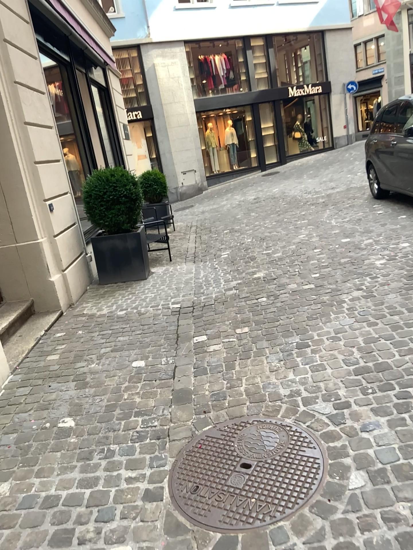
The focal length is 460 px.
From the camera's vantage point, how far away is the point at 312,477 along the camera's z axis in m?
1.90

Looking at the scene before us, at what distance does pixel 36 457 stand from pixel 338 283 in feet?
8.85

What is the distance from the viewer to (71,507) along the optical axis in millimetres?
1978

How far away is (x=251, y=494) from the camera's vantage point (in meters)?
1.89

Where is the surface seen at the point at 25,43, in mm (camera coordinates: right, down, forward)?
(-1797, -2263, 4590)

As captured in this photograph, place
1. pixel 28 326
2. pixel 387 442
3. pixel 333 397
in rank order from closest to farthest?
pixel 387 442
pixel 333 397
pixel 28 326

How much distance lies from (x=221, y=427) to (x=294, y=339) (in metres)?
0.97

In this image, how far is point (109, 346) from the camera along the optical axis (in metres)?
3.60

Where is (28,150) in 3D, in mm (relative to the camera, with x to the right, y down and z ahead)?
(-1718, -1149, 4441)

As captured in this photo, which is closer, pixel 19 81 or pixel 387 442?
pixel 387 442

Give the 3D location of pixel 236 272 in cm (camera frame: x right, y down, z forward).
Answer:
(33, 4, 492)

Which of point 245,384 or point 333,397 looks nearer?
point 333,397

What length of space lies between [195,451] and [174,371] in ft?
2.73

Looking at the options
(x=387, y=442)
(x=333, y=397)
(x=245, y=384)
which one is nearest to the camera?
(x=387, y=442)

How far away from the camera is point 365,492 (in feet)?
5.82

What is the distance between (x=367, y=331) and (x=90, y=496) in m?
1.92

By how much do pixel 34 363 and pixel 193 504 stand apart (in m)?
1.99

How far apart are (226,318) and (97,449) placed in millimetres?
1681

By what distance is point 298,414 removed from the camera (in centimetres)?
232

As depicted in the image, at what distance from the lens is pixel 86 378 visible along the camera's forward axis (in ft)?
10.2

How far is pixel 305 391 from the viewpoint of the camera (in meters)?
2.49

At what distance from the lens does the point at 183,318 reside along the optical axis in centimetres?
396
